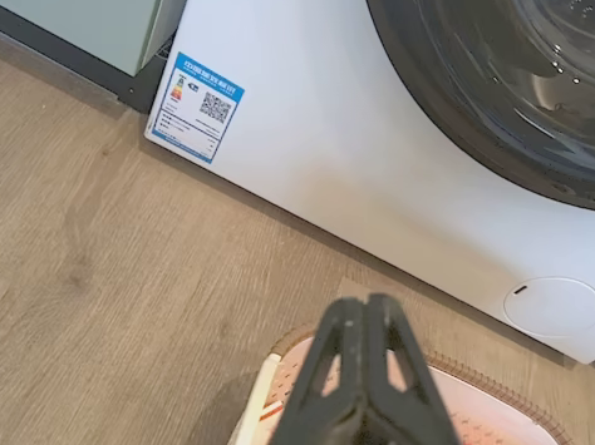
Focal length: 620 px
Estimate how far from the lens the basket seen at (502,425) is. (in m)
It's about 0.525 m away.

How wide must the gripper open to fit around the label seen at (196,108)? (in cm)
I'd put it at 6.8 cm.

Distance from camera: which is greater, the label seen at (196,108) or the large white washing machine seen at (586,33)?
My answer is the label.

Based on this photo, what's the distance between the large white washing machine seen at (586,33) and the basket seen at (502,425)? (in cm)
That's roughly 33.2 cm.

